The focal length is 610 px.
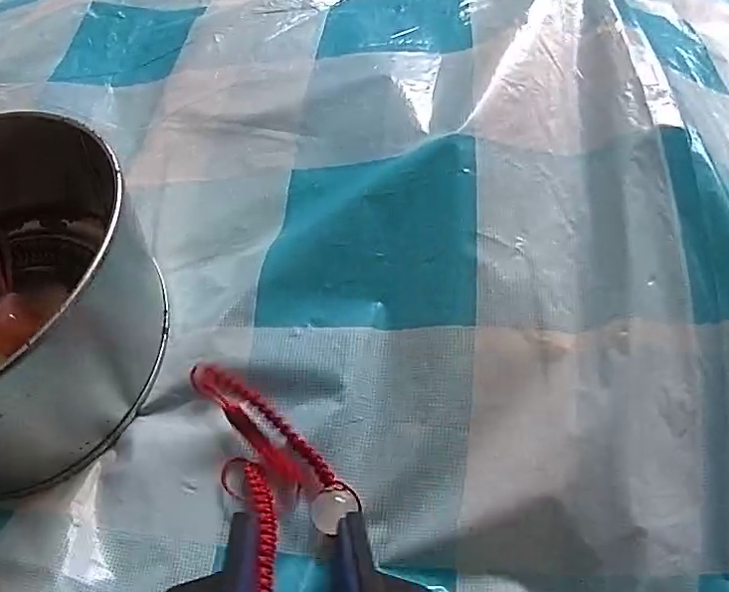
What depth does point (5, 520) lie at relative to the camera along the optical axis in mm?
124

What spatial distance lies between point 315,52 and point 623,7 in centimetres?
11.3

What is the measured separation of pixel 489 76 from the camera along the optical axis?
18.1 centimetres

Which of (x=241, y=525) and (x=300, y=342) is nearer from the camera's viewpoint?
(x=241, y=525)

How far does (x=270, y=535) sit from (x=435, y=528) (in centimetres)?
3.5

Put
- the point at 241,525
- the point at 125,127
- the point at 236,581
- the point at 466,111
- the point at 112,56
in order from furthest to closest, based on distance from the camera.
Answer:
1. the point at 112,56
2. the point at 125,127
3. the point at 466,111
4. the point at 241,525
5. the point at 236,581

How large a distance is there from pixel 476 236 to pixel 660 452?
6.7cm

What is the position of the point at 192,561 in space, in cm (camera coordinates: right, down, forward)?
(-3.6, 5.6, 11.7)

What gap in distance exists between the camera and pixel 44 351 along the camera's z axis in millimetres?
109

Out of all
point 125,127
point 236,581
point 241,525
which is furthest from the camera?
point 125,127

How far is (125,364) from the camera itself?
0.14 m

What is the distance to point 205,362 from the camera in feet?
0.49

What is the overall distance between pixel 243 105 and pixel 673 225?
0.14 meters

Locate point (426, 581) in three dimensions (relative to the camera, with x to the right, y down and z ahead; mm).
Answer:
(14, 57, 115)

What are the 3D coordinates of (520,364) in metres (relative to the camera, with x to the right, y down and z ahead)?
(0.035, 0.015, 0.134)

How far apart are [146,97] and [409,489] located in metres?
0.17

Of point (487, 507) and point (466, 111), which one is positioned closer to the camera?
point (487, 507)

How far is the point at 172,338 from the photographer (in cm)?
15.5

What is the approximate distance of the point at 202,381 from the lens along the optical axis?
0.481 feet

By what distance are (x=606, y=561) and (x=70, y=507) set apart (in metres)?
0.12

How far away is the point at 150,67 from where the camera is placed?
22.2 centimetres

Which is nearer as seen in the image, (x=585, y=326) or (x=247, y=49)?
(x=585, y=326)

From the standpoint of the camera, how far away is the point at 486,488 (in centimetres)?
12.3
